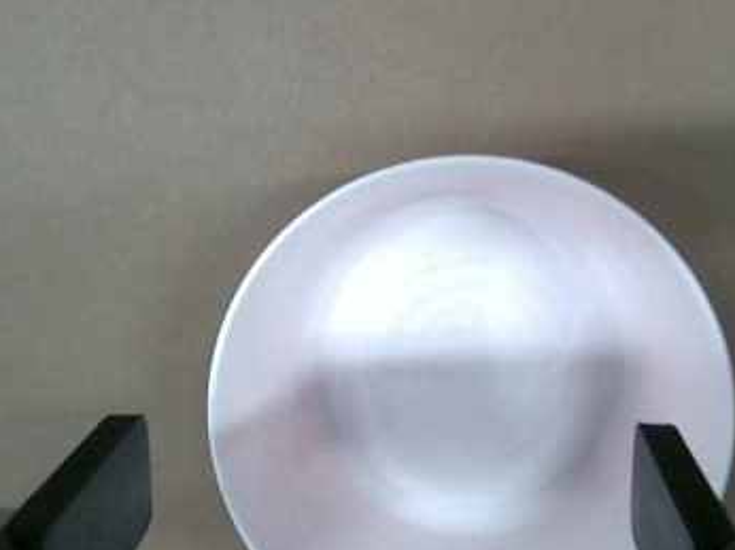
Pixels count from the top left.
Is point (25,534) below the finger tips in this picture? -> yes
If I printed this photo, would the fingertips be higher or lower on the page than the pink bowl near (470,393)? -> lower
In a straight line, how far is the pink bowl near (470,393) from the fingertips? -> 6.8 centimeters
